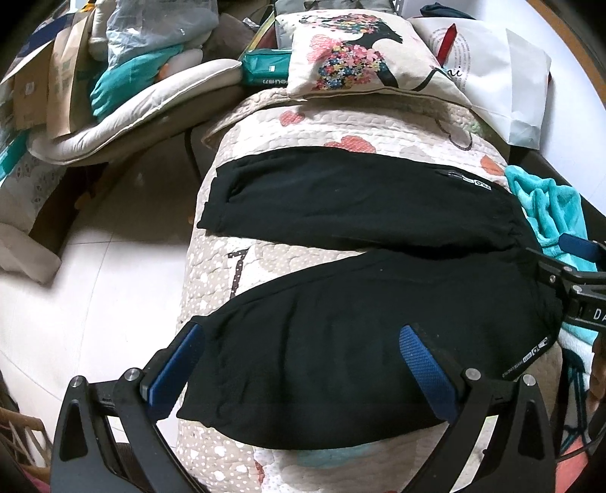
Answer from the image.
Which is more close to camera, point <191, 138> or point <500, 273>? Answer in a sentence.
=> In the depth comparison of point <191, 138> and point <500, 273>, the closer one is point <500, 273>.
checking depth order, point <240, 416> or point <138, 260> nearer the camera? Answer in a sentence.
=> Comparing point <240, 416> with point <138, 260>, the nearer to the camera is point <240, 416>.
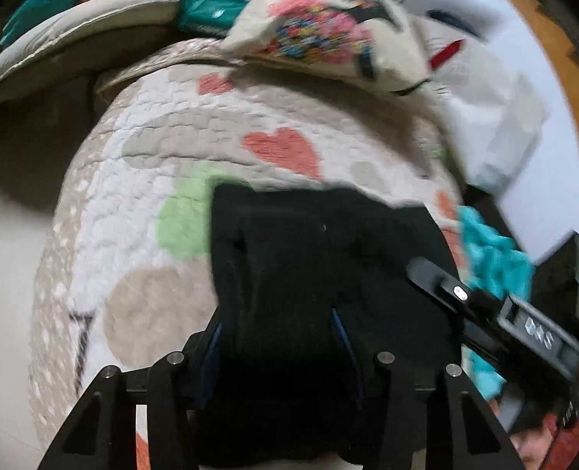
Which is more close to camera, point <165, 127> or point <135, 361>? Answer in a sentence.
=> In the depth comparison of point <165, 127> and point <135, 361>, the closer one is point <135, 361>.
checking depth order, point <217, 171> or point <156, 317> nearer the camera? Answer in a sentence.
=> Comparing point <217, 171> with point <156, 317>, the nearer to the camera is point <156, 317>.
